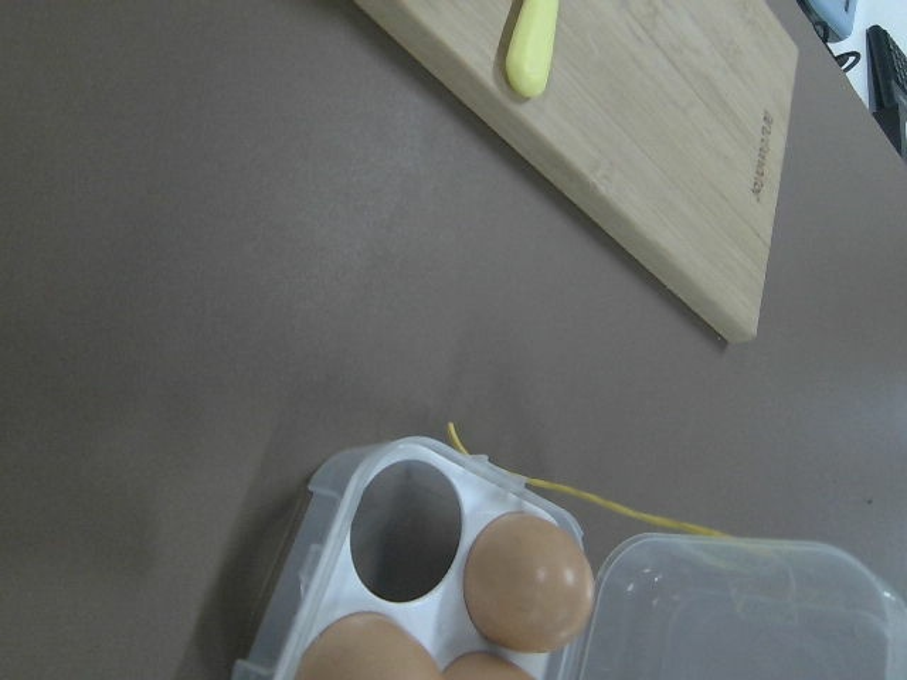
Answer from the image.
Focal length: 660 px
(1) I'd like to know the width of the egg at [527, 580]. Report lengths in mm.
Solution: 41 millimetres
